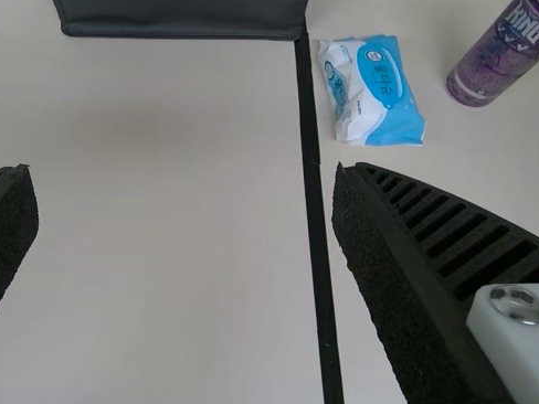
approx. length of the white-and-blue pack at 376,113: 118 millimetres
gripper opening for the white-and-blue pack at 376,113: 80 millimetres
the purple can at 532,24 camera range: 384 millimetres
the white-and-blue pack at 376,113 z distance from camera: 439 millimetres
